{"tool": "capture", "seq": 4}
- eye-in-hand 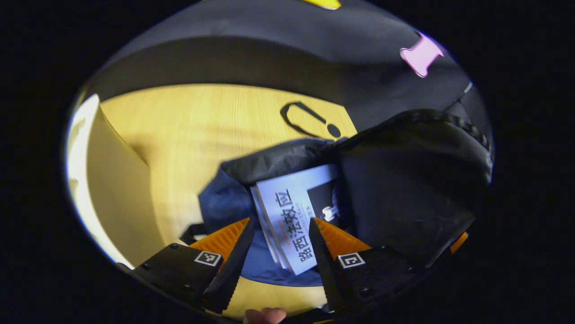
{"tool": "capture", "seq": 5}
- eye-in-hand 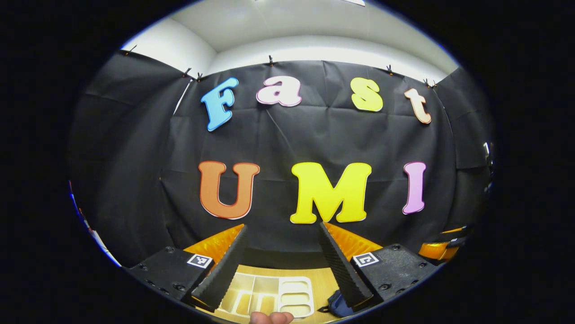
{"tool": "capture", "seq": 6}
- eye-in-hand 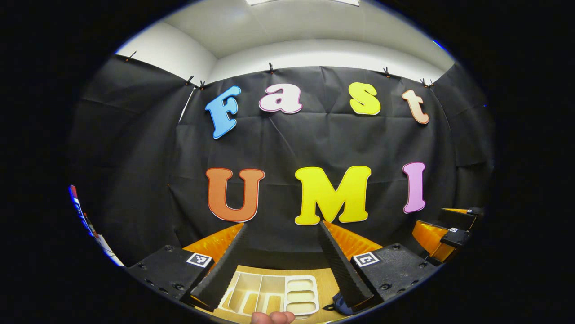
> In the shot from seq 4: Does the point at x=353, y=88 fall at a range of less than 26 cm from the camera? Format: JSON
{"value": false}
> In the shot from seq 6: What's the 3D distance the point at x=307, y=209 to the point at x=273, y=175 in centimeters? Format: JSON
{"value_cm": 22.6}
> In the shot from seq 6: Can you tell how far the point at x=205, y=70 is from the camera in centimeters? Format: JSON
{"value_cm": 98.8}
